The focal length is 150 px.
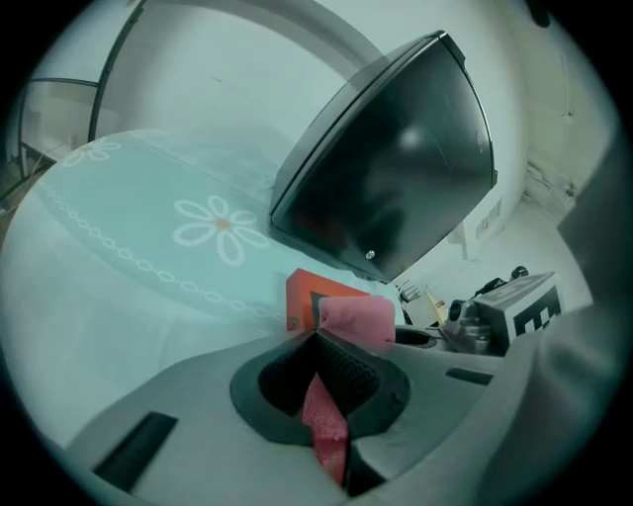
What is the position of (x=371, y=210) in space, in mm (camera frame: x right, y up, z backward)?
(94, 73, -244)

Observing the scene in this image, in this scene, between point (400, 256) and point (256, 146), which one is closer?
point (400, 256)

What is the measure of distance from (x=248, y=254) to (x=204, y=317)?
10.8 centimetres

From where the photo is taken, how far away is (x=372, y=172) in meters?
0.199

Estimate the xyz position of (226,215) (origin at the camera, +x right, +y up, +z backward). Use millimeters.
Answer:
(-152, 62, -224)

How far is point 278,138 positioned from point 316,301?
749mm

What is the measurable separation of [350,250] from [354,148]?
0.186m

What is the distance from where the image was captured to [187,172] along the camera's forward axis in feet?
0.731

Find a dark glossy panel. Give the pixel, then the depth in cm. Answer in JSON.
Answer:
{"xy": [396, 169], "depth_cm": 19.8}

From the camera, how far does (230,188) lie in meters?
0.287

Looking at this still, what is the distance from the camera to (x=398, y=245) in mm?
321

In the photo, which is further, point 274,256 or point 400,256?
point 400,256

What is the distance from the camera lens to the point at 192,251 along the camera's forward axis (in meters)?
0.146

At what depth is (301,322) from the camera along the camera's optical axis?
147mm

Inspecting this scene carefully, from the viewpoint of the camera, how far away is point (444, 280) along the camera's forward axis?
208.3 cm

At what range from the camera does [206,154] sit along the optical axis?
313 millimetres

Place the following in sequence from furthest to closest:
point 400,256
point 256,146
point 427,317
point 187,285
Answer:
point 427,317, point 256,146, point 400,256, point 187,285

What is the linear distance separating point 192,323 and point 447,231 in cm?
53.3
